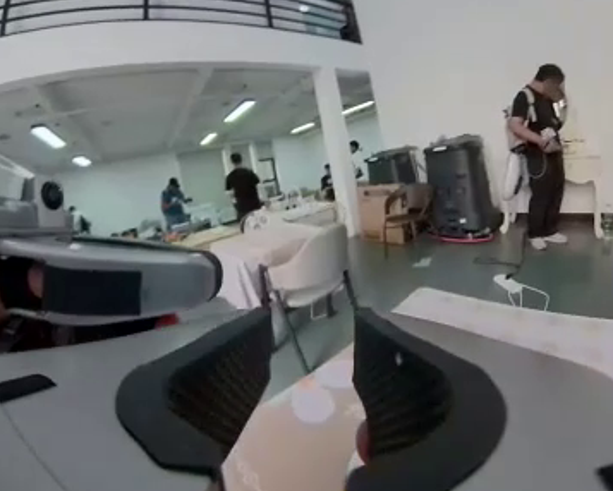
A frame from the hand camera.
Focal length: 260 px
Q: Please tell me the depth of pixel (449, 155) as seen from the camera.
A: ~2.08 m
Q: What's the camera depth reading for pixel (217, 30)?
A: ~1.83 m
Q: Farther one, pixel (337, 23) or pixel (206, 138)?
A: pixel (206, 138)
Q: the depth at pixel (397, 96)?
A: ~2.83 m
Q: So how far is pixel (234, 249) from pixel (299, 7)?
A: ~3.21 m
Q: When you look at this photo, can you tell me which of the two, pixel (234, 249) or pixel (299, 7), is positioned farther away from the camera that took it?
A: pixel (299, 7)
